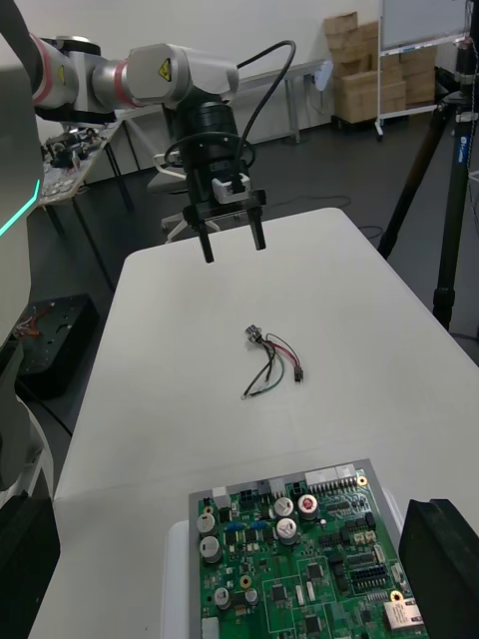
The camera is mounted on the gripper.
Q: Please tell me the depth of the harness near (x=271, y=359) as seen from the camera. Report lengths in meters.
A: About 0.767 meters from the camera.
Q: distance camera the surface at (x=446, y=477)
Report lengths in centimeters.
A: 51.7 centimeters.
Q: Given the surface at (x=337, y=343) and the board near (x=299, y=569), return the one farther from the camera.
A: the surface at (x=337, y=343)
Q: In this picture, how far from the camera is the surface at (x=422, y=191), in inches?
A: 120.6 inches or so.
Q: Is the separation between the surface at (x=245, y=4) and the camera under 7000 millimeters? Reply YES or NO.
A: YES
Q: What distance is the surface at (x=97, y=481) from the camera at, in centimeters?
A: 62.6 centimeters.
